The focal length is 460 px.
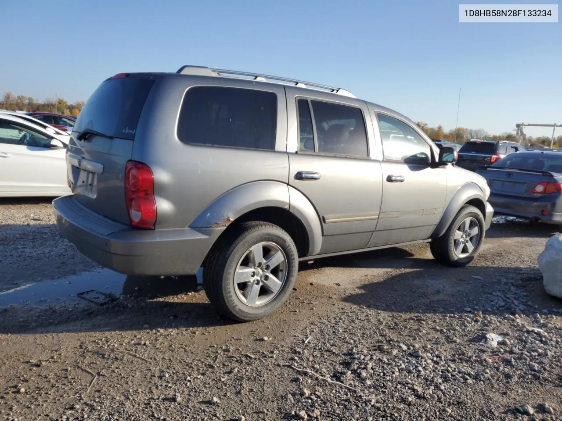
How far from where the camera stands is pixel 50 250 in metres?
5.48

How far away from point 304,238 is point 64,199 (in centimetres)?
222

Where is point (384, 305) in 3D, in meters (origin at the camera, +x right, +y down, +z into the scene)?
(0.98, 0.89, 4.33)

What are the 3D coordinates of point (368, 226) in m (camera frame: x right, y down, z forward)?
(0.88, 0.16, 4.63)

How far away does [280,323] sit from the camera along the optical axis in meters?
3.88

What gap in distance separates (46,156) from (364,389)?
7.11m

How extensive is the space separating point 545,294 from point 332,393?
3042mm

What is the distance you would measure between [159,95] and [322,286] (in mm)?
2540

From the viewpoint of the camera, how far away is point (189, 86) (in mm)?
3549

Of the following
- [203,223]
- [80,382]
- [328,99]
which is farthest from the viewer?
[328,99]

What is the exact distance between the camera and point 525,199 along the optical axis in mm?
7926

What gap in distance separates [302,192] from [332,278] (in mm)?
1460

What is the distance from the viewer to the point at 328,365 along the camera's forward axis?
3164mm

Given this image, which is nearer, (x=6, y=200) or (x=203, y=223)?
(x=203, y=223)

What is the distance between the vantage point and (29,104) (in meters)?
60.7

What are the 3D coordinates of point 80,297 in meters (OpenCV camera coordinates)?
(-1.84, 0.80, 4.23)

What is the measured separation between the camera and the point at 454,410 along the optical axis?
2.70 meters

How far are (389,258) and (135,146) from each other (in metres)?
3.82

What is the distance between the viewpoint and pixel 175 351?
10.9 ft

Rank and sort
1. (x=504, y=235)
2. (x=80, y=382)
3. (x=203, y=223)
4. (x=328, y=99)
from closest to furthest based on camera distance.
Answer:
(x=80, y=382), (x=203, y=223), (x=328, y=99), (x=504, y=235)

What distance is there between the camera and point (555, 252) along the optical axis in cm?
455

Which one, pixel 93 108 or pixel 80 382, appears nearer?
pixel 80 382
